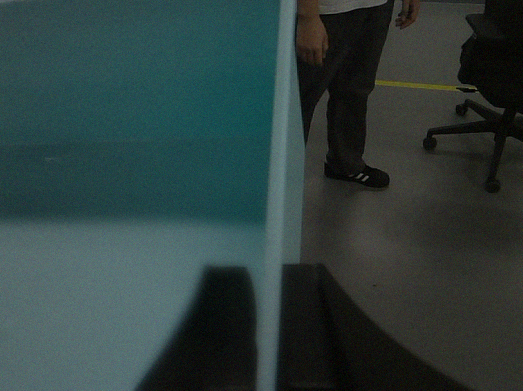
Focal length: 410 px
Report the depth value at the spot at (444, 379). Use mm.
about 69 mm
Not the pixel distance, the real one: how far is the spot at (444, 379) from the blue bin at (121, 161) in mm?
about 210 mm
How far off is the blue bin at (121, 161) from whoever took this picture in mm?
about 240 mm
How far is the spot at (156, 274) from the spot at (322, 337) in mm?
about 151 mm
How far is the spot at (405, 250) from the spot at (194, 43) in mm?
about 1433 mm
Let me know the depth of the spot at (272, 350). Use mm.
about 87 mm
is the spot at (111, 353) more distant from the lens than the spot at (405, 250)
no
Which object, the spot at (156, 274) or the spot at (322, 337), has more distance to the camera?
the spot at (156, 274)
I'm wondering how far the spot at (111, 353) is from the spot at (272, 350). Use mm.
about 149 mm
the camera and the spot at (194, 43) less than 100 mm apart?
no
